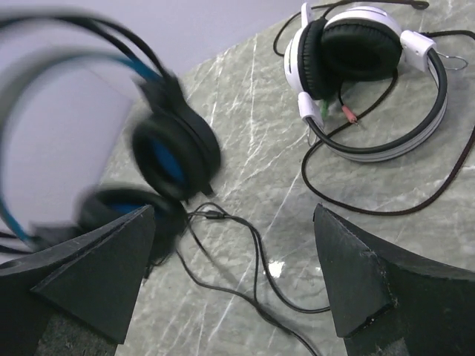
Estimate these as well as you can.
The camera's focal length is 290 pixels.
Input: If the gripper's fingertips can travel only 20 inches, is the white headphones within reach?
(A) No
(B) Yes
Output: (B)
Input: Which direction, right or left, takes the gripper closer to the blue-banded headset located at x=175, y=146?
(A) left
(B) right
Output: (A)
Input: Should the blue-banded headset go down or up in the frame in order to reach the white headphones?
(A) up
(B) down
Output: (A)
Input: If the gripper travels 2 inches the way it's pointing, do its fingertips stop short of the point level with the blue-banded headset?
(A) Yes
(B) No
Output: (A)
